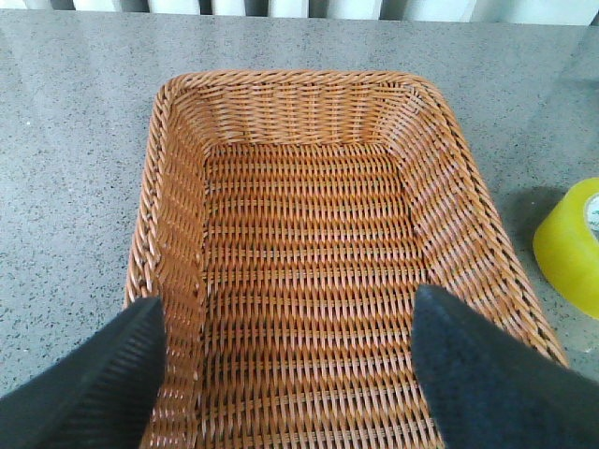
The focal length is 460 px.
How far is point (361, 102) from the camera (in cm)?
41.6
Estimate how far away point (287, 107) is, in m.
0.41
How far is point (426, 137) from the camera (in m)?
0.39
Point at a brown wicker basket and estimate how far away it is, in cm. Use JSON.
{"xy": [306, 195], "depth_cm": 39.0}
